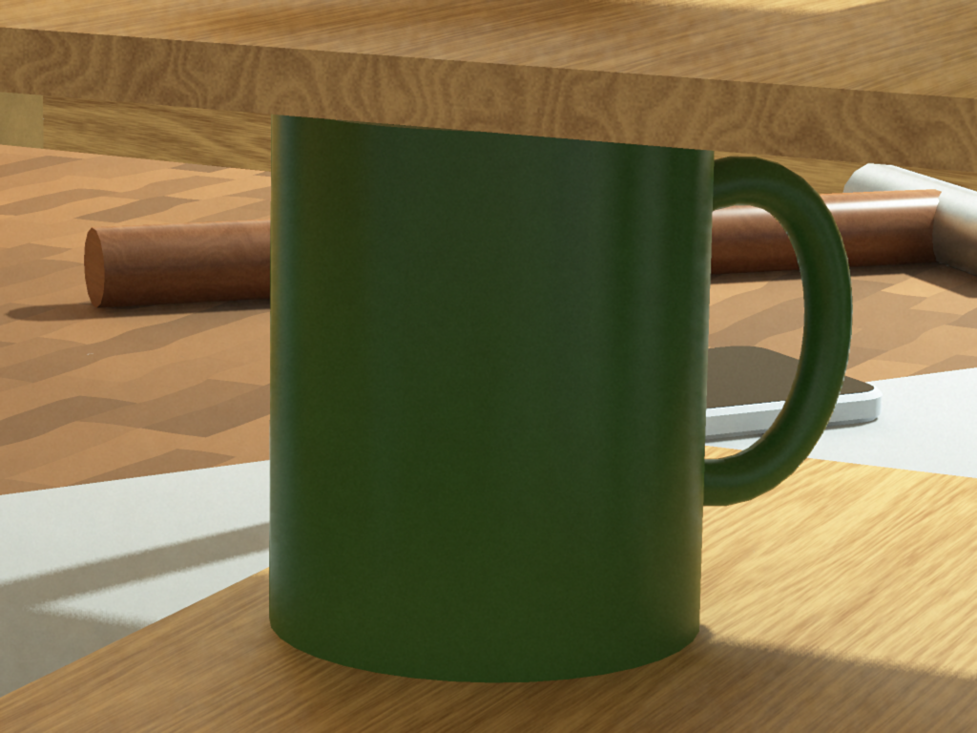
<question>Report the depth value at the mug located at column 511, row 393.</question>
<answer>~639 mm</answer>
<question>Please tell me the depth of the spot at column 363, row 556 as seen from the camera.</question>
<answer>~652 mm</answer>
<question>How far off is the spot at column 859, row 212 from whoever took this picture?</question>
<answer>~1148 mm</answer>
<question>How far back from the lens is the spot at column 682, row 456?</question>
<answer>~663 mm</answer>
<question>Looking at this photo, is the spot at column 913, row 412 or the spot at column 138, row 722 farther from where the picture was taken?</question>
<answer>the spot at column 913, row 412</answer>
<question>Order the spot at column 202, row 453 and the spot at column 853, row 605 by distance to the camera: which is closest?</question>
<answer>the spot at column 853, row 605</answer>
